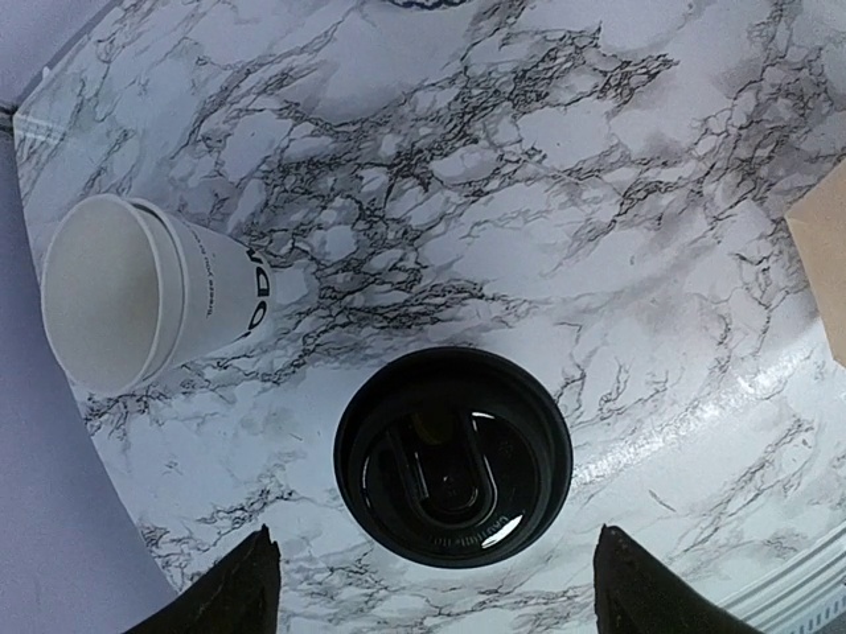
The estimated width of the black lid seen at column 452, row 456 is 87 millimetres.
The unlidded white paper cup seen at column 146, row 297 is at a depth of 166 millimetres.
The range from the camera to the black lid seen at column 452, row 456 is 144 millimetres.
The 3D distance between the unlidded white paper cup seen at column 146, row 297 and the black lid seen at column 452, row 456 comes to 143 millimetres.
